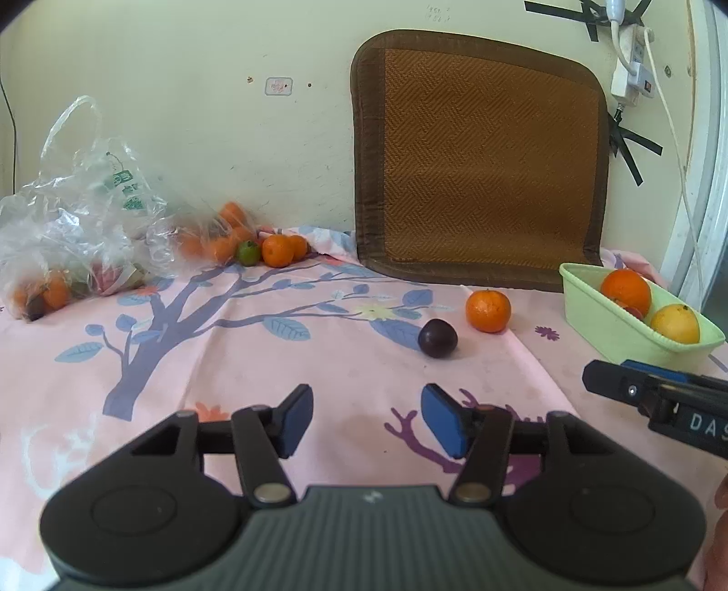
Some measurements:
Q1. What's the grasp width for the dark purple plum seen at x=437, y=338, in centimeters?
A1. 2.8 cm

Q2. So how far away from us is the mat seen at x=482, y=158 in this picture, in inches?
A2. 15.5 in

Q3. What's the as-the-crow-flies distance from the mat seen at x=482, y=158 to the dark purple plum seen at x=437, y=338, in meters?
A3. 0.290 m

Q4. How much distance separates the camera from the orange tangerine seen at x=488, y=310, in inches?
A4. 10.5 in

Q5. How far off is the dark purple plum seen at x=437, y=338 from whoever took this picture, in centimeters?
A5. 23.2 cm

